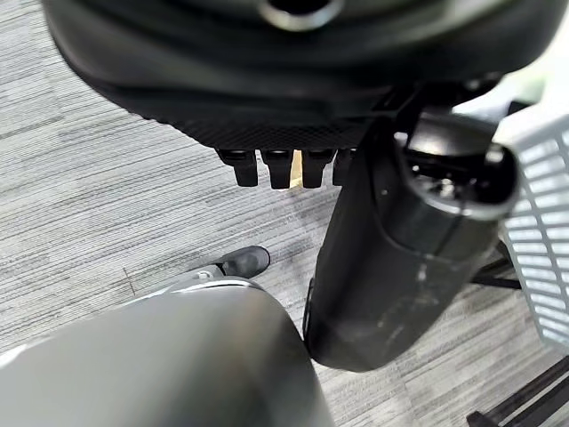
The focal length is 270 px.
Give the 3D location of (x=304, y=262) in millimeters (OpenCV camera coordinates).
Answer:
(16, 88, 619)

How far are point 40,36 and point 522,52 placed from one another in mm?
884

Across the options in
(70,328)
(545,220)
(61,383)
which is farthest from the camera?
(545,220)

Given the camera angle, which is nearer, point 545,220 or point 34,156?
point 545,220

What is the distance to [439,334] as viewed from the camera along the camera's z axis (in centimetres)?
67.9

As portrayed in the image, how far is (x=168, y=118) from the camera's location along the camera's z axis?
6.5 centimetres

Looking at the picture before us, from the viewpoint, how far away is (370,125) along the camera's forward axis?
0.200ft

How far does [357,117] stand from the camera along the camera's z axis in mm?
57

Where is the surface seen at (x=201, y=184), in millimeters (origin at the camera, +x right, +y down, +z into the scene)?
(-213, -89, 599)

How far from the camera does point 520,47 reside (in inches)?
1.55

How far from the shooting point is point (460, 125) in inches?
1.88

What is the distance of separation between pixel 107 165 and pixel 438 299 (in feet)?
2.254

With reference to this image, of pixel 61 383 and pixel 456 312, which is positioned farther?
pixel 456 312

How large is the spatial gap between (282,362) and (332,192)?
1.850ft

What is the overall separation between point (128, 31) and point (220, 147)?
5.3 cm

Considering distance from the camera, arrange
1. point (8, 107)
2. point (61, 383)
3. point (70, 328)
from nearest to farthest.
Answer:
point (61, 383), point (70, 328), point (8, 107)

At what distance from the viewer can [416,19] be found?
0.038m

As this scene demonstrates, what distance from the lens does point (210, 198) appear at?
0.600 meters

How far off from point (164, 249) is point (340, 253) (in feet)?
1.944

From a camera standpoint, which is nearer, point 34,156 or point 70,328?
point 70,328

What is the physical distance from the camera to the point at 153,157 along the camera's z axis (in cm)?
58.8

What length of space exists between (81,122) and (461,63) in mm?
743

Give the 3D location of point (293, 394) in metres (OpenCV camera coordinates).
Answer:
(-0.001, 0.057, 0.092)
